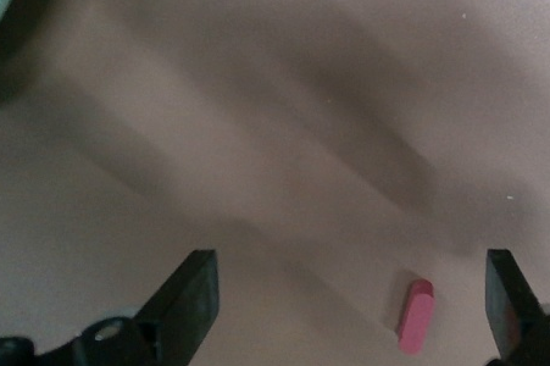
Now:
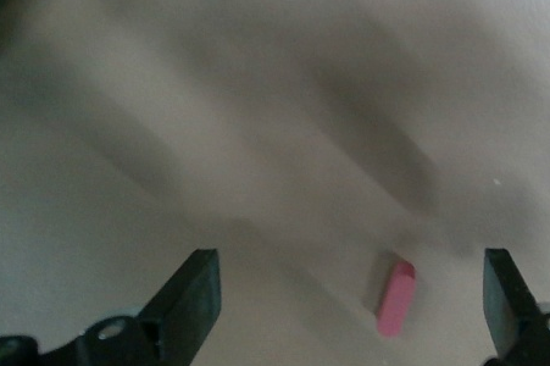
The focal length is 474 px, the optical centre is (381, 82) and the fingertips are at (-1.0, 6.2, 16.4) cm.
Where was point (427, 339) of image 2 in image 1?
[448, 354]
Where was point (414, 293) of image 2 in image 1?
[433, 310]
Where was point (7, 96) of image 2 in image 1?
[22, 124]
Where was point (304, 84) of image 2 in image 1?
[302, 93]
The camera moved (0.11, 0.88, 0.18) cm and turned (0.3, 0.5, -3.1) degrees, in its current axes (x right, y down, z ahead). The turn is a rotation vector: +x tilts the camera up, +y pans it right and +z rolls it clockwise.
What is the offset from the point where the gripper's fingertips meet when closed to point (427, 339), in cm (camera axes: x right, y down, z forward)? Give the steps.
Match in image 1: (448, 354)
Lens distortion: small
Corrected for the turn = (448, 354) rotated by (-0.3, -0.5, 3.1) degrees = (429, 360)
Shift in y = 360 − 339 = 21 px
Pixels from centre = 360 − 82 = 278 px
Depth = (focal length × move down − pixels from centre × move ahead) / shift = (474 × 0.88 − 278 × 0.18) / 21 = (417.12 − 50.04) / 21 = 367.08 / 21 = 17.5 cm
Right of the camera = (x − centre x) × depth / focal length = (427 − 381) × 17.5 / 474 = 1.7 cm
Down from the camera = (y − centre y) × depth / focal length = (339 − 82) × 17.5 / 474 = 9.5 cm
From the fingertips = (right, down, depth) − fingertips = (1.7, 9.5, 17.5) − (-1.0, 6.2, 16.4) = (2.7, 3.3, 1.1) cm
Between the fingers? no
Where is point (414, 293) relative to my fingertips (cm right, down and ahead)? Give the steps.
Match in image 1: (433, 310)
Lens distortion: small
Corrected for the turn = (433, 310) rotated by (-0.3, -0.5, 3.1) degrees = (416, 315)
Shift in y = 315 − 293 = 22 px
Pixels from centre = 315 − 82 = 233 px
Depth = (focal length × move down − pixels from centre × move ahead) / shift = (474 × 0.88 − 233 × 0.18) / 22 = (417.12 − 41.94) / 22 = 375.18 / 22 = 17.1 cm
Right of the camera = (x − centre x) × depth / focal length = (414 − 381) × 17.1 / 474 = 1.2 cm
Down from the camera = (y − centre y) × depth / focal length = (293 − 82) × 17.1 / 474 = 7.6 cm
From the fingertips = (right, down, depth) − fingertips = (1.2, 7.6, 17.1) − (-1.0, 6.2, 16.4) = (2.2, 1.4, 0.7) cm
Between the fingers? maybe
